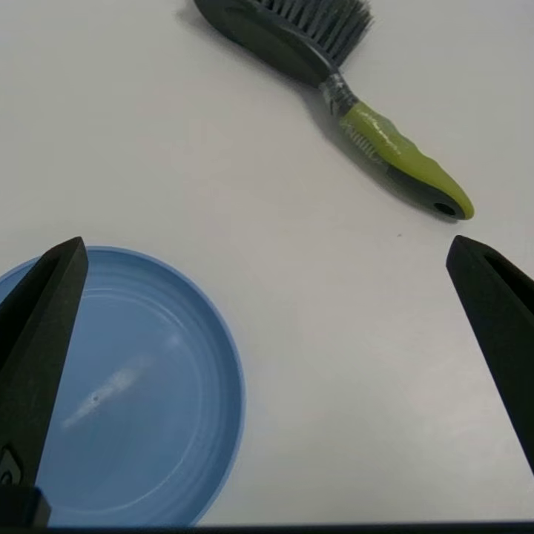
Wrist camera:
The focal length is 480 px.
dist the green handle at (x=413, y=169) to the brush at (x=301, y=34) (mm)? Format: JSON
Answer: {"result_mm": 127}
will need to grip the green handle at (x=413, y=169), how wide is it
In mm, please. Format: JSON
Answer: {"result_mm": 26}
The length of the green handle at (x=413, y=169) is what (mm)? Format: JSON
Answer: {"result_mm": 114}
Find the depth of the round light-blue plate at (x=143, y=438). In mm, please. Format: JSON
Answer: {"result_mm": 312}
